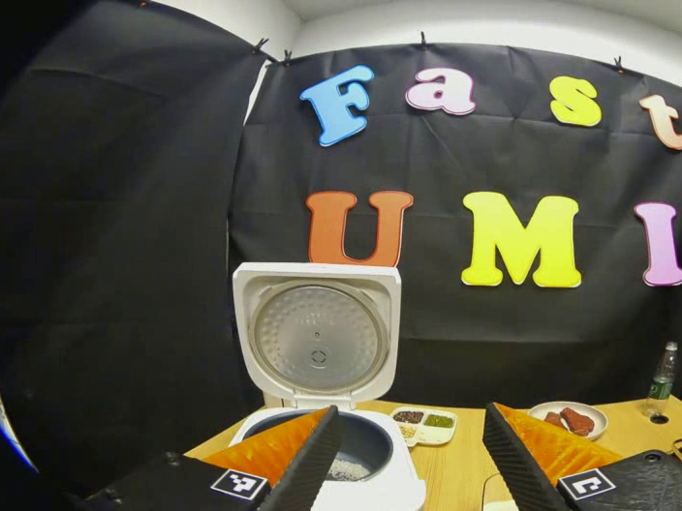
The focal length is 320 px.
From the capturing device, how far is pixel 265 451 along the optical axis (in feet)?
0.31

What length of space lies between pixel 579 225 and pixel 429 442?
71.8 centimetres

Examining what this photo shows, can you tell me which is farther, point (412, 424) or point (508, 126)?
point (508, 126)

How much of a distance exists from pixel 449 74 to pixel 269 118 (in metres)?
0.62

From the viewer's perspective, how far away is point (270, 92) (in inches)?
38.93

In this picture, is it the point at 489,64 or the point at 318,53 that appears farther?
the point at 318,53

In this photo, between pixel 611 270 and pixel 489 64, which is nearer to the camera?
pixel 611 270

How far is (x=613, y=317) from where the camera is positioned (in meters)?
0.56

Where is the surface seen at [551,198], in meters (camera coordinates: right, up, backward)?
(0.546, 0.187, -0.672)

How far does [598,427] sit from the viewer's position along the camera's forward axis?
14.74 inches

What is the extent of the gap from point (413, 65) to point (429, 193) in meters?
0.55

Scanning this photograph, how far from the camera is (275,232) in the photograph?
2.995 feet

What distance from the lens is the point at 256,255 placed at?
3.006 feet

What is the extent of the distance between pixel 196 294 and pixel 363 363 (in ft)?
2.06

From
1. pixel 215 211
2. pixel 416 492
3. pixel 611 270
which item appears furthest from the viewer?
pixel 215 211

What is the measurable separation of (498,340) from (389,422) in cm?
45.8

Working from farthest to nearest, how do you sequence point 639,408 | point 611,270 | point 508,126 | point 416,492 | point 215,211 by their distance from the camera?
1. point 215,211
2. point 508,126
3. point 611,270
4. point 639,408
5. point 416,492

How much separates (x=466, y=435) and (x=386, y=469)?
369mm

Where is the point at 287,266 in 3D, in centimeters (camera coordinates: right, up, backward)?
(-7.0, -1.5, -39.6)

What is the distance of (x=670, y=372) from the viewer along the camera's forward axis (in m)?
0.31

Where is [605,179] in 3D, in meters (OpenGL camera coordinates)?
(0.713, 0.270, -0.605)

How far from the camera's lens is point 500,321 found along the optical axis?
0.69 metres

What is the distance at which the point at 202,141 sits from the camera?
0.85 meters
